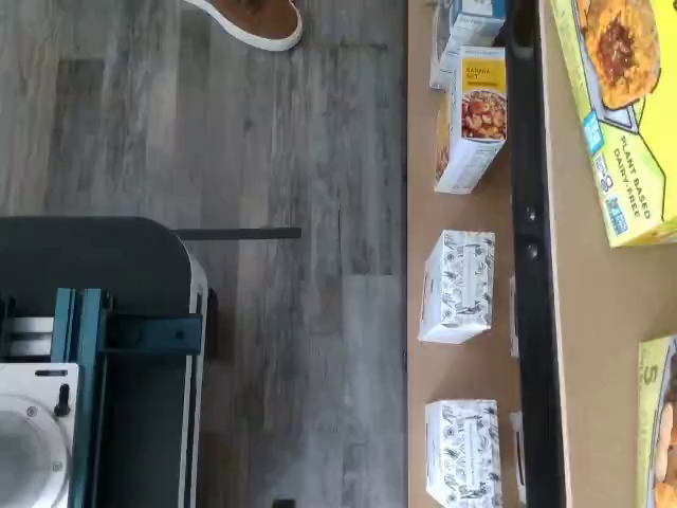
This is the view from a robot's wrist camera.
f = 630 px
| range to the surface at (374, 55) | 109 centimetres |
| the surface at (255, 87) / the surface at (374, 55) distance | 21 centimetres |
| lens-to-surface at (238, 469) distance | 96 centimetres |
| measured depth of the surface at (280, 349) | 100 centimetres |
| camera-to-surface at (364, 485) distance | 95 centimetres |
| range to the surface at (327, 261) | 102 centimetres |
